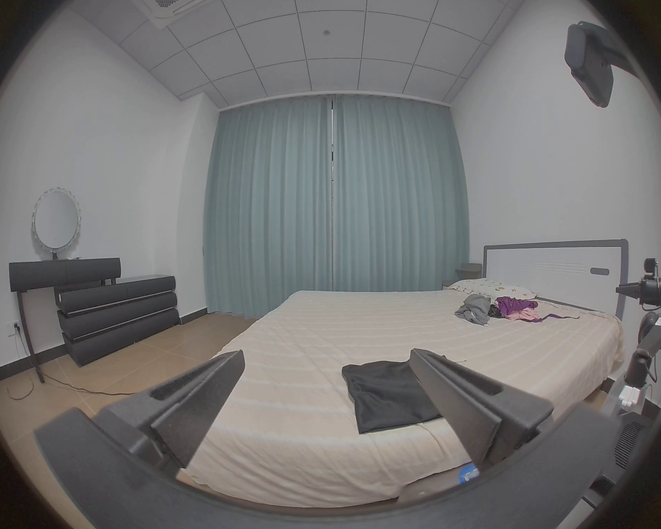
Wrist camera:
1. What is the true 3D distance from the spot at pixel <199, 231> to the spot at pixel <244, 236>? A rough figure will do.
I get 2 ft.
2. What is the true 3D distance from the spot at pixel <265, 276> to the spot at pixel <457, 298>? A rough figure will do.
I get 6 ft.
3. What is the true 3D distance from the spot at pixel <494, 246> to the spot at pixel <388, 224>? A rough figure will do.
I get 4 ft.
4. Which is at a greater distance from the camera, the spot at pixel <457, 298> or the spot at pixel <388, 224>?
The spot at pixel <388, 224> sits farther back.
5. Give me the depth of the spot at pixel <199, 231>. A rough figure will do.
It's roughly 6 ft from the lens.
